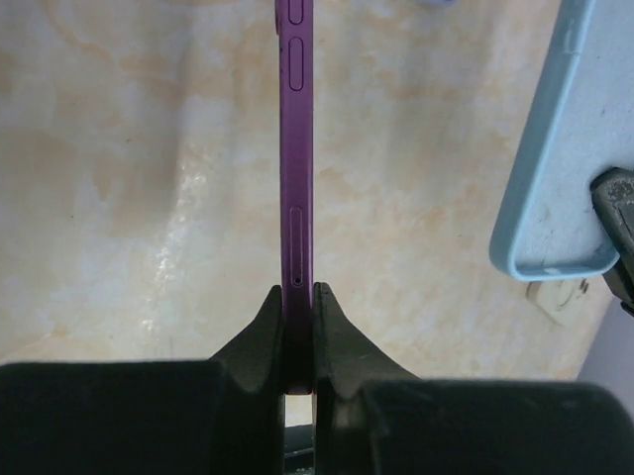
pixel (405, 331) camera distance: 0.364 m
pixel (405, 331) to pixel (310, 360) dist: 0.297 m
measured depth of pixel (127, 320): 0.208 m
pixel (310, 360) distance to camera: 0.082 m
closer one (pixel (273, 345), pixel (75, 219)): pixel (273, 345)
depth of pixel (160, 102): 0.188 m
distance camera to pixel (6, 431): 0.030 m
